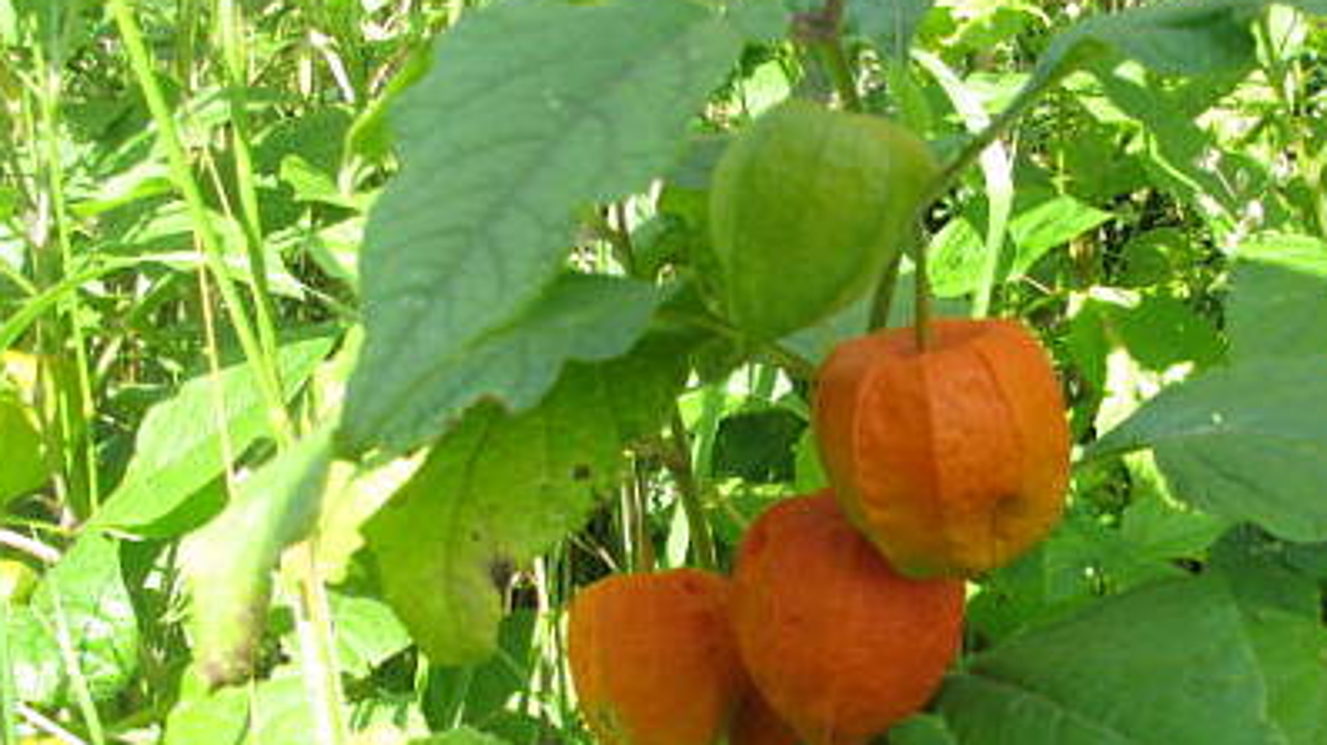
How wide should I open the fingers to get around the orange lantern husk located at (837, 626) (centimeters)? Around 4 centimeters
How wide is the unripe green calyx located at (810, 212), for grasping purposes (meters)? Around 0.04 meters
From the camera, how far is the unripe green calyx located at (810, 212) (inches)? Around 19 inches
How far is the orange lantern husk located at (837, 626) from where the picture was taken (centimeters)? Around 53 centimeters
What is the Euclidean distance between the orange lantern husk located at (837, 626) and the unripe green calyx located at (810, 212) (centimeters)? Around 8 centimeters
